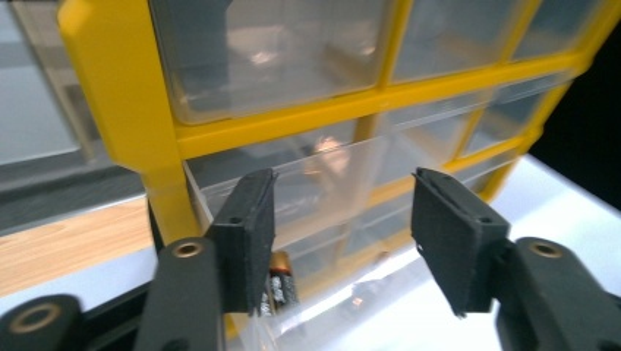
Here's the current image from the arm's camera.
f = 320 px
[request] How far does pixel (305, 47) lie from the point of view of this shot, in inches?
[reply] 5.9 inches
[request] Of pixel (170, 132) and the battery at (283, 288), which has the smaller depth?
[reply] Pixel (170, 132)
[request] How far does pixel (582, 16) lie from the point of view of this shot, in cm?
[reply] 26.4 centimetres
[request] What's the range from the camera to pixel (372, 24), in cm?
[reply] 16.2 centimetres
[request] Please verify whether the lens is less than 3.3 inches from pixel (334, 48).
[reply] No
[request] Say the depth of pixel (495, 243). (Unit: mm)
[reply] 71 millimetres
